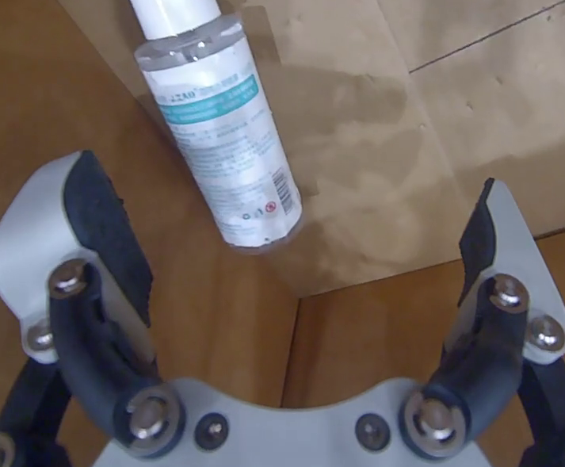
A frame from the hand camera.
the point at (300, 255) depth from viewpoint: 22.4 centimeters.
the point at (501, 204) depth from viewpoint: 10.9 centimeters.
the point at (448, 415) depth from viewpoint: 6.5 centimeters.
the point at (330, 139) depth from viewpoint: 16.8 centimeters.
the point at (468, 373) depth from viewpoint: 7.4 centimeters.
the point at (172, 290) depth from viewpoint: 16.7 centimeters.
